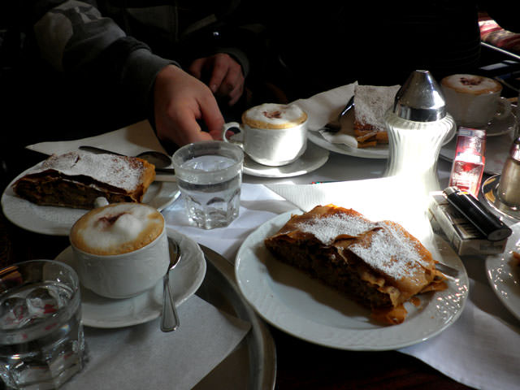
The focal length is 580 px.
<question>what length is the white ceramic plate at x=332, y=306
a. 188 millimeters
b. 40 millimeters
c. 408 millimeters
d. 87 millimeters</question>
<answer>a</answer>
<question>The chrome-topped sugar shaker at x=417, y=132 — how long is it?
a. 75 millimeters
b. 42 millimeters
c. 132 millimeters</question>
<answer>c</answer>
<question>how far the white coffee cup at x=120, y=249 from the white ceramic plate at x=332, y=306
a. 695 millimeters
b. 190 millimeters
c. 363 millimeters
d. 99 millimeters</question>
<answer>b</answer>
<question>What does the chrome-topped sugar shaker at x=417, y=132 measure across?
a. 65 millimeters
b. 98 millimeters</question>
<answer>a</answer>
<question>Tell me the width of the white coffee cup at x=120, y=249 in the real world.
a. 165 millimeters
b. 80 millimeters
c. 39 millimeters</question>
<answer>b</answer>
